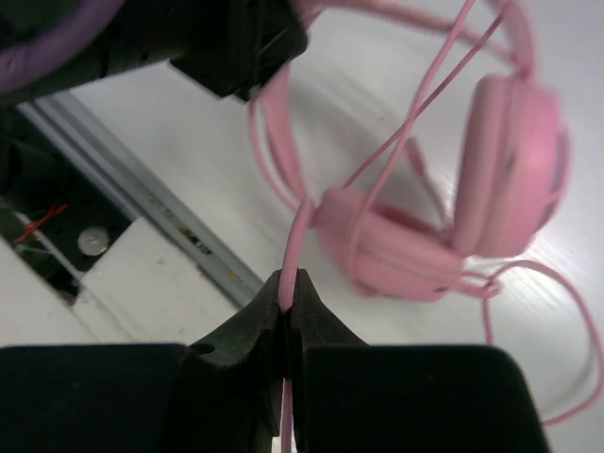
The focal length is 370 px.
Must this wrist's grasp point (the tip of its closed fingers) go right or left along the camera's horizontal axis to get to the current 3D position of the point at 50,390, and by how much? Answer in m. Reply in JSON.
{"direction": "left", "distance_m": 0.016}

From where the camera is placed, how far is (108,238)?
1.202 ft

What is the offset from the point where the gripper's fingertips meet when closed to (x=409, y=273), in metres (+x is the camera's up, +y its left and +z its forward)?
(-0.007, -0.068, 0.072)

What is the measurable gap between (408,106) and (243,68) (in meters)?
0.21

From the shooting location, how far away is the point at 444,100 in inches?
13.88

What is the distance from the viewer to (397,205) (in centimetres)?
34.6

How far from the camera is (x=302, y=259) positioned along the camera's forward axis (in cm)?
35.0

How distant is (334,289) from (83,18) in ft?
0.92

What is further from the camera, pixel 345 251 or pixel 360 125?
pixel 360 125

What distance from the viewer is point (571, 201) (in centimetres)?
33.2

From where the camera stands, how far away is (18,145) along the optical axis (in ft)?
1.05

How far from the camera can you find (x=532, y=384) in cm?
32.0

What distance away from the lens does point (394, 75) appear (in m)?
0.36

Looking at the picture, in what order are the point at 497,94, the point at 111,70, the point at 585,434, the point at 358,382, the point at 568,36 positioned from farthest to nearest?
1. the point at 568,36
2. the point at 585,434
3. the point at 497,94
4. the point at 111,70
5. the point at 358,382

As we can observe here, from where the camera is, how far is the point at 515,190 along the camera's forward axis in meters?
0.18

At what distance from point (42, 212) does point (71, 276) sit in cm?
7.0

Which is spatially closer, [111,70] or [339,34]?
[111,70]

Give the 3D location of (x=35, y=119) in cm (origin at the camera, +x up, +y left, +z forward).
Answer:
(11.6, 28.4, 39.0)

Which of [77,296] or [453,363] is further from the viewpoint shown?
[77,296]

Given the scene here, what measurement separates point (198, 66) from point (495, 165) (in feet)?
0.54

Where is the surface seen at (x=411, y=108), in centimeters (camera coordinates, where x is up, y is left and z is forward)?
(11.5, -10.2, 35.2)

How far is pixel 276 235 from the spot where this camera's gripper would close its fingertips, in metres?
0.21

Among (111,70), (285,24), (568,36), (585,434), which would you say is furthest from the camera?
(568,36)

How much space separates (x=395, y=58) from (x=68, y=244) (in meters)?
0.37

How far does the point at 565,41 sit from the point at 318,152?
0.26m

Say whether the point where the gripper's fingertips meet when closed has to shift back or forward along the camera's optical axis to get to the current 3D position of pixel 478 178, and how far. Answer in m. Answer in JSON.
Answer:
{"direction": "forward", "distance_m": 0.038}

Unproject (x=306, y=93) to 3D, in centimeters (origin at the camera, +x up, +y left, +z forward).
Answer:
(13.3, -0.2, 36.5)
